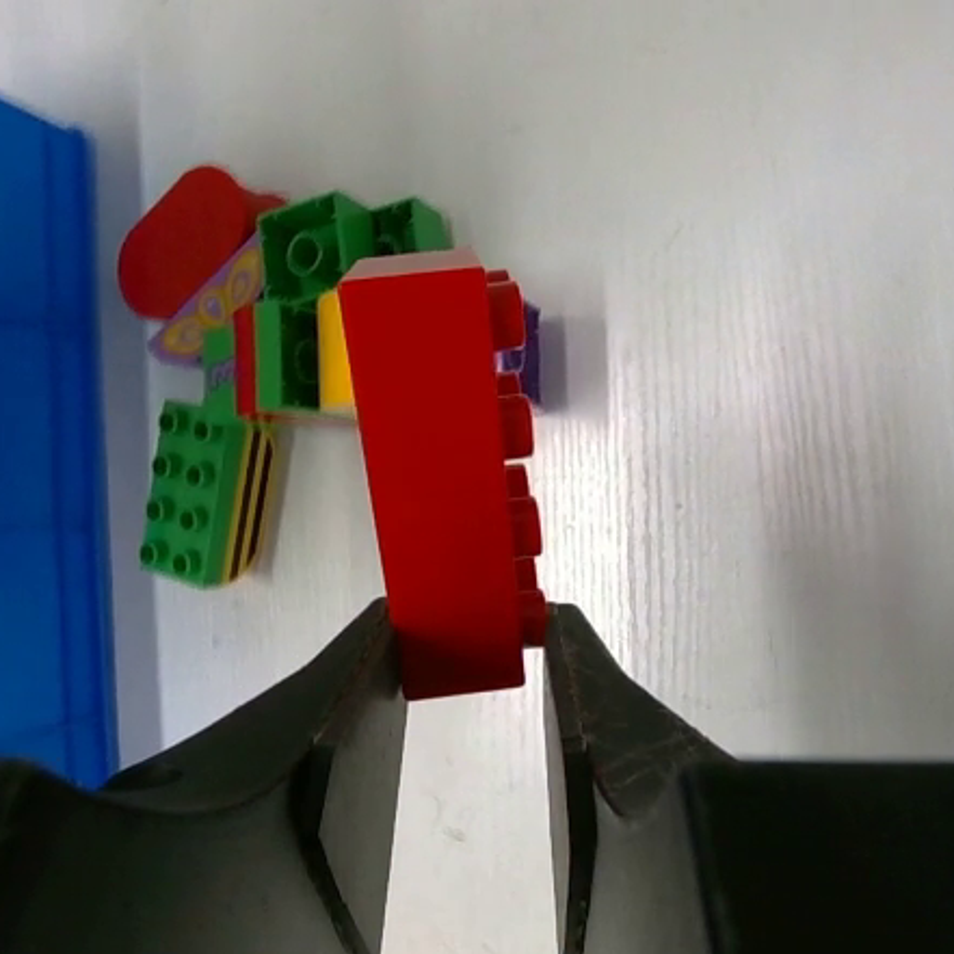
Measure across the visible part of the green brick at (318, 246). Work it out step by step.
True span ~ 3.6 cm
Endpoints: (264, 254), (373, 239)
Span in pixels = sqrt((373 - 264)**2 + (254 - 239)**2) = 110 px
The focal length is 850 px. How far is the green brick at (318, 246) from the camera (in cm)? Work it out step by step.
Depth = focal length * true span / span in pixels = 850 * 3.6 / 110 = 27.8 cm
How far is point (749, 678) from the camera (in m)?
0.26
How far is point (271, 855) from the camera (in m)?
0.06
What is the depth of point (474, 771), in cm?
29.1
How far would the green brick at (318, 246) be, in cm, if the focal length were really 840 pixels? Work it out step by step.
Depth = focal length * true span / span in pixels = 840 * 3.6 / 110 = 27.5 cm
